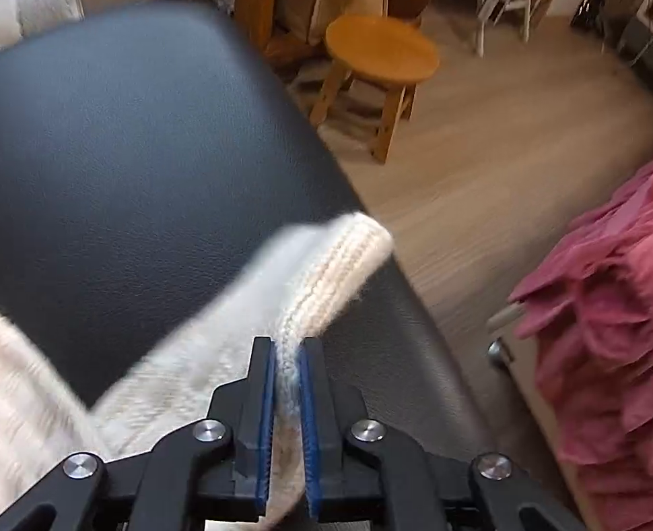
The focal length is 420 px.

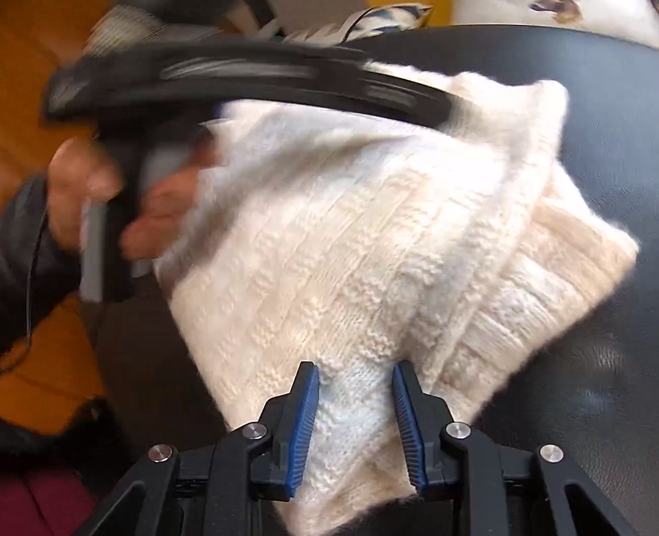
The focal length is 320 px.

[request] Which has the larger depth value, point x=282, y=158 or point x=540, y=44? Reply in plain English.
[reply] Point x=540, y=44 is the more distant one.
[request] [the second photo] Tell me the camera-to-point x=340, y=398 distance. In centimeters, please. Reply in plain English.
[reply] The camera is 12.3 cm from point x=340, y=398.
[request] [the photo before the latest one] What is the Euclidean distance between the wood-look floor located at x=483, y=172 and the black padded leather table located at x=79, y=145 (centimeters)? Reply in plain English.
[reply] 89.5 cm
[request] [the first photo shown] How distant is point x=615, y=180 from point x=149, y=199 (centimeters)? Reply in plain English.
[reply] Around 131.3 cm, point to point.
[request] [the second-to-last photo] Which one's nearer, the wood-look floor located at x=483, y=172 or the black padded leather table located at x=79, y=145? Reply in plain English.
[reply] Looks like the black padded leather table.
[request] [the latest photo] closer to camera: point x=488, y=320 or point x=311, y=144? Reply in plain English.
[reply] Point x=488, y=320, by the look of it.
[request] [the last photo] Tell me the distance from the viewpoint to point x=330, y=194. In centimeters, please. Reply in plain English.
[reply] Roughly 15.5 cm from the viewpoint.
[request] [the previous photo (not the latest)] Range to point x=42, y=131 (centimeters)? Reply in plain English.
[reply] About 23.5 cm from the camera.
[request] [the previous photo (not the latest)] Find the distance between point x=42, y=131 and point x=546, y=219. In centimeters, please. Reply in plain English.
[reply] Estimated: 100.5 cm.
